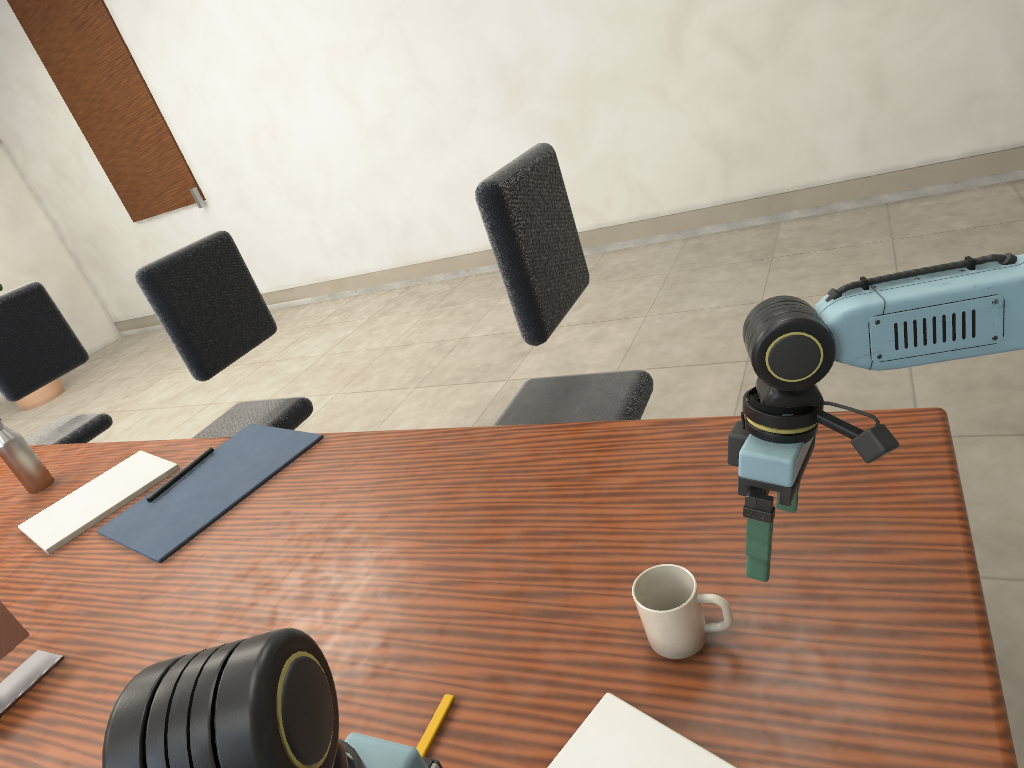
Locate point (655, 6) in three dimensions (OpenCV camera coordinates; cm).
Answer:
(85.0, -223.5, 394.0)

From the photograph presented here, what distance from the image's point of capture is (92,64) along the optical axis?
582.3 centimetres

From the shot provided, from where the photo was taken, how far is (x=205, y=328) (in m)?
2.461

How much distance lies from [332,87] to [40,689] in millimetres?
4801

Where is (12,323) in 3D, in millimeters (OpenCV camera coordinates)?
(-2363, -286, 3148)

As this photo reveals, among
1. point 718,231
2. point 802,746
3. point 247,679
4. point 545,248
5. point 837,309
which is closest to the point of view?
point 247,679

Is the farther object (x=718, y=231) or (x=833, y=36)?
(x=718, y=231)

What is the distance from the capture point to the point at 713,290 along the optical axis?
3.662 metres

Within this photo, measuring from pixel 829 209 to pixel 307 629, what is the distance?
4.106 m

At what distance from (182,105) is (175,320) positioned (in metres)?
4.299

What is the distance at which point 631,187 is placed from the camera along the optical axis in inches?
179.48

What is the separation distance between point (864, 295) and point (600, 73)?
13.673ft

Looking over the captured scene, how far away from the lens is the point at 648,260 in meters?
4.421

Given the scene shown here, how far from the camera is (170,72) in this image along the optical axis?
557.1cm

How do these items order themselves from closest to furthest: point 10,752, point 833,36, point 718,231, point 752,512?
point 752,512
point 10,752
point 833,36
point 718,231

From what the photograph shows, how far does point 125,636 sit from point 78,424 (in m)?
2.484

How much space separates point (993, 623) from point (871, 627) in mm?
1034

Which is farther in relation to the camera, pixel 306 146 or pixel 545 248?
pixel 306 146

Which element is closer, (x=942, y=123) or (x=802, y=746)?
(x=802, y=746)

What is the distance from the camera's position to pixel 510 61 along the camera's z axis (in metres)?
4.435

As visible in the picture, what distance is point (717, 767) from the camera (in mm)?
694

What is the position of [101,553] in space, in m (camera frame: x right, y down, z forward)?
(-0.967, 0.399, 1.567)

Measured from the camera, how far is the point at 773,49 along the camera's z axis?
3.822m
